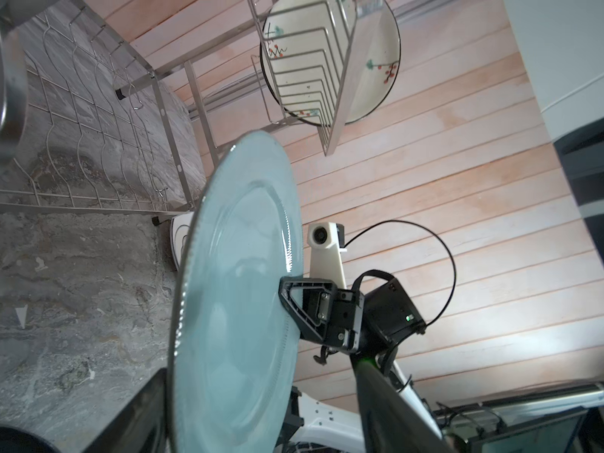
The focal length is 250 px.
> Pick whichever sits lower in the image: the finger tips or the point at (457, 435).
the point at (457, 435)
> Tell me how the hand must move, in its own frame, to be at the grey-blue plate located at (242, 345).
left: 13 mm, down: 52 mm and forward: 60 mm
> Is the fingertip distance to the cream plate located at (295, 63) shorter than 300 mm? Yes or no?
no
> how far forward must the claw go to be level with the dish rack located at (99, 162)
322 mm
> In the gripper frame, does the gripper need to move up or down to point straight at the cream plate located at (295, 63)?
up
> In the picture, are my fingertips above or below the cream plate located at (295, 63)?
below
